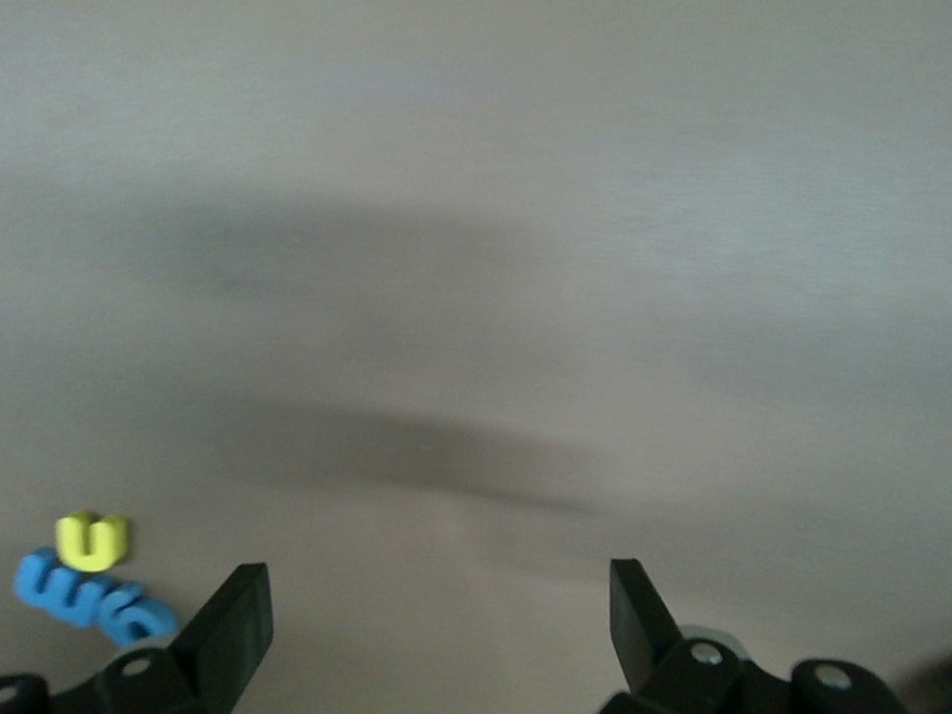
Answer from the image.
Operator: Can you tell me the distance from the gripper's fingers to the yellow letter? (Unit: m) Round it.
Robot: around 0.18 metres
